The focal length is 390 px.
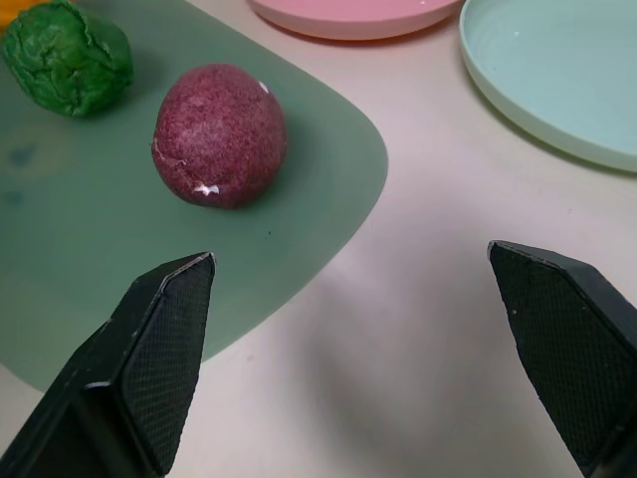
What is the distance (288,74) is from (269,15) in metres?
0.056

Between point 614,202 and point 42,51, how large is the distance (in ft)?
0.936

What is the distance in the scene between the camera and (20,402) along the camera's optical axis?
148 mm

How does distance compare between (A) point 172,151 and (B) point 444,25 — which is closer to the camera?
(A) point 172,151

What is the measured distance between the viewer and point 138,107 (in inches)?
9.26

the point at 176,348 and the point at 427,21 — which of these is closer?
the point at 176,348

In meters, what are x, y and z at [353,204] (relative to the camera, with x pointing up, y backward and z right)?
(0.017, -0.192, 0.020)

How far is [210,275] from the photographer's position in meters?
0.098

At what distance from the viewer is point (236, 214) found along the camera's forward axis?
189mm

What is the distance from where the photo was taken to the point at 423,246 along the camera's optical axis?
179 millimetres

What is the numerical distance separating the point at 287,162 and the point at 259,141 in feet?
0.157

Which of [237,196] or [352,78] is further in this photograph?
[352,78]

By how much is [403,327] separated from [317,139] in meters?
0.111

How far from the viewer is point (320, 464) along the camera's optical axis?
0.442ft

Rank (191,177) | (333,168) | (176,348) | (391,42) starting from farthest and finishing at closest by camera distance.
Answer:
1. (391,42)
2. (333,168)
3. (191,177)
4. (176,348)

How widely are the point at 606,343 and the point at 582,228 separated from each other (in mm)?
142

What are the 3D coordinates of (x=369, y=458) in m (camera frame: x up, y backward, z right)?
(-0.076, -0.135, 0.020)

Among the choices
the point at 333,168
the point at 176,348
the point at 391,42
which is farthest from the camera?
the point at 391,42

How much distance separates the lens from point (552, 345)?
0.074m

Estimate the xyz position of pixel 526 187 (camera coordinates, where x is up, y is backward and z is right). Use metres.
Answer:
(0.025, -0.192, 0.105)

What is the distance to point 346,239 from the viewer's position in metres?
0.182

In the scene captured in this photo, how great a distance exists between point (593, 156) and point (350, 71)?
0.145 meters

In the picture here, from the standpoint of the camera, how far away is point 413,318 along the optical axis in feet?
0.528
